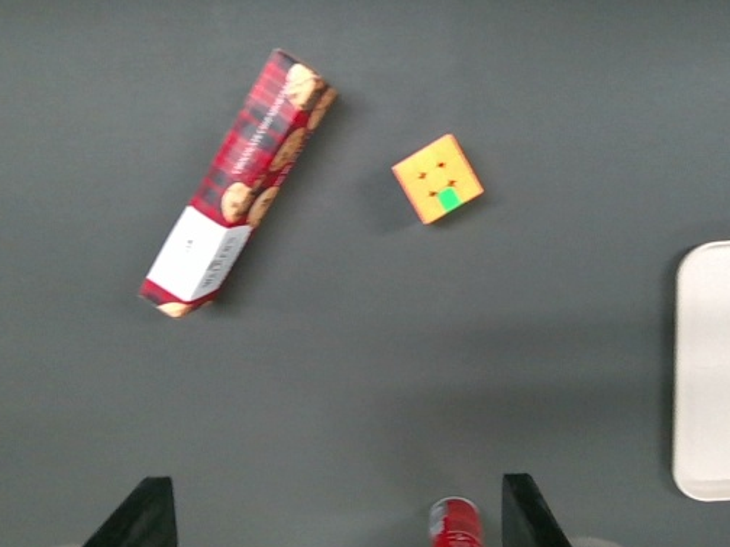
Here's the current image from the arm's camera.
Query: Aligning with the red cookie box at <236, 201>. Lateral correction? Vertical correction?
Result: left: 3.9 inches, up: 3.1 inches
Query: The red cookie box at <236, 201> — depth?
Result: 17.9 inches
